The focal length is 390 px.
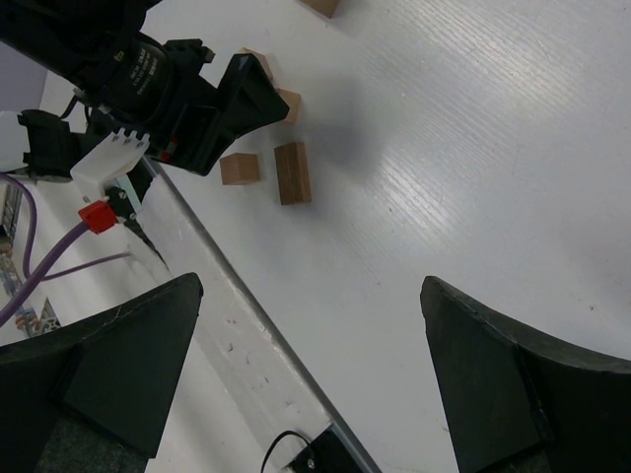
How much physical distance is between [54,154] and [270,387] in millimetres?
409

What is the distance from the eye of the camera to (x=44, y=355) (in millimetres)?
72

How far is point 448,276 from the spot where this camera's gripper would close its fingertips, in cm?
19.8

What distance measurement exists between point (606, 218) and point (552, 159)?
51 millimetres

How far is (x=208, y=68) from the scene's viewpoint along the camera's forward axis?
1.530 feet

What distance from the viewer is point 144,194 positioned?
1.868ft

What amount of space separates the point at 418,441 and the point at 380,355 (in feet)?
0.27

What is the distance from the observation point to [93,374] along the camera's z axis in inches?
3.24

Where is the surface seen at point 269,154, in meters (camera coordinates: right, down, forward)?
(-0.059, -0.087, 0.420)

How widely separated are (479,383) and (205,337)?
1.582 feet

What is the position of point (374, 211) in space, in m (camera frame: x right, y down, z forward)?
(0.046, -0.021, 0.350)

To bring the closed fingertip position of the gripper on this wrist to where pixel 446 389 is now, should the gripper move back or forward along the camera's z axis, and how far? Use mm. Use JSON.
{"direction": "back", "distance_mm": 31}

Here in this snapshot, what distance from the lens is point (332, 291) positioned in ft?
1.27

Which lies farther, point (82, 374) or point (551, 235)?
point (551, 235)

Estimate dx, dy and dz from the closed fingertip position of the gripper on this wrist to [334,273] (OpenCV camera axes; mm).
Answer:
(16, 20, 234)

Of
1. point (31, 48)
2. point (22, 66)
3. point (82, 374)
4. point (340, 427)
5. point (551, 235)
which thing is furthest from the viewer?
point (22, 66)

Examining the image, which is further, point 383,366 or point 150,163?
point 150,163

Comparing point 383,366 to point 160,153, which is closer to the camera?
point 160,153

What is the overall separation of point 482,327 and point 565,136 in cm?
22.5

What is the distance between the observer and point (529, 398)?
70 millimetres

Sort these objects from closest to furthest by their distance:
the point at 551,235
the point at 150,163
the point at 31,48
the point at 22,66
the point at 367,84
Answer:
the point at 31,48 < the point at 551,235 < the point at 367,84 < the point at 150,163 < the point at 22,66

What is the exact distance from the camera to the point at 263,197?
0.43 metres

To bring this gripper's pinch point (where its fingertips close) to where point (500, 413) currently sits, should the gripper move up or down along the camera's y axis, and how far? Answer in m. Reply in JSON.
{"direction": "down", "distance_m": 0.019}

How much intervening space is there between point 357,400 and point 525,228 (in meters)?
0.23

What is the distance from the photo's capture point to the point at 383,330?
1.169 ft

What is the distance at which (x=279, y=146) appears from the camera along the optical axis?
0.39m

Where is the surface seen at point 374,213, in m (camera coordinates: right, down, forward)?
(0.046, -0.019, 0.350)
